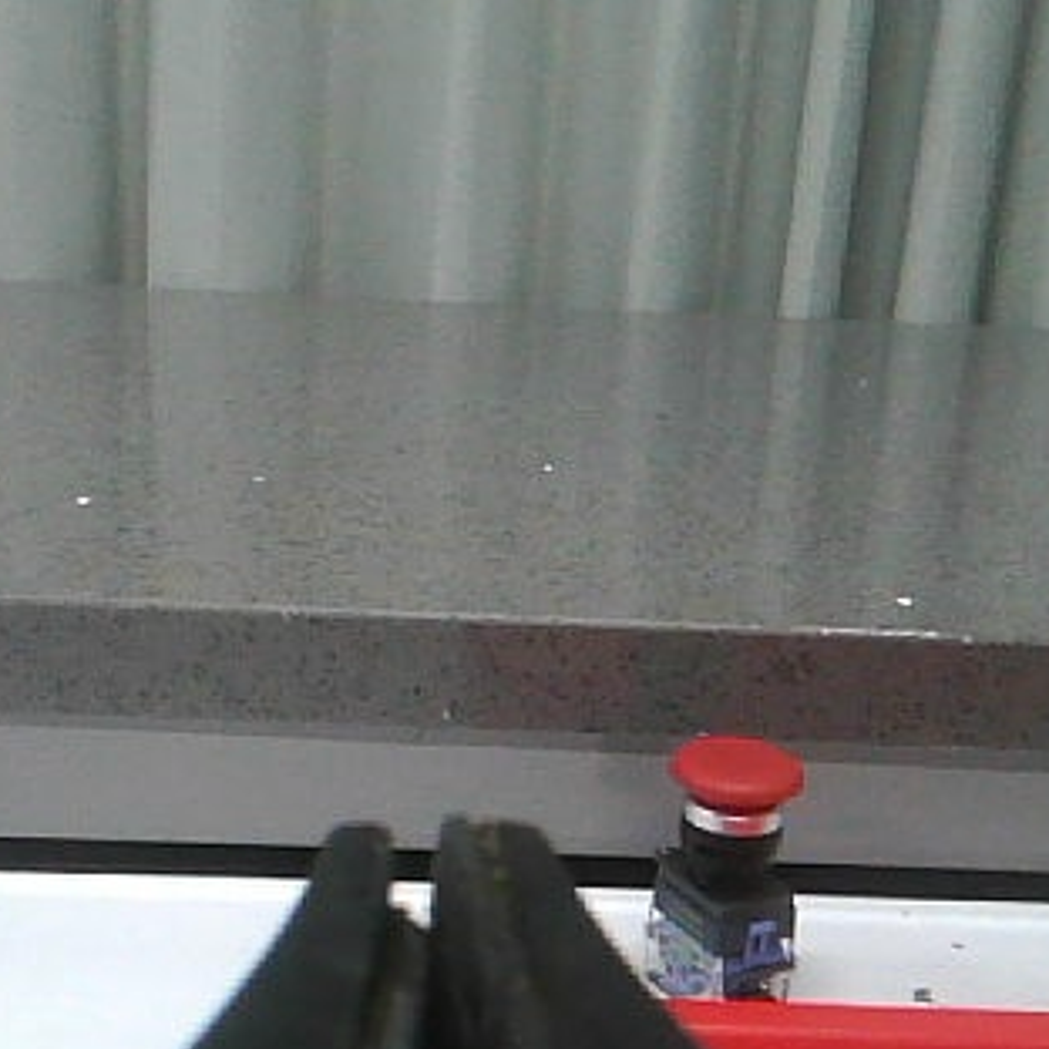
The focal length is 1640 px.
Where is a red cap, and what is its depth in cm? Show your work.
Pixel: (727, 774)
Edge pixels: (674, 774), (801, 774)
Span in the image = 801 − 674 = 127 px
Real span ≈ 3.6 cm
Distance = focal length × real span ÷ span in the image = 1640 × 3.6 ÷ 127 = 46.5 cm
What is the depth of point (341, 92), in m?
1.112
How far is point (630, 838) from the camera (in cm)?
56.2
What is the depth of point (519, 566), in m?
0.577
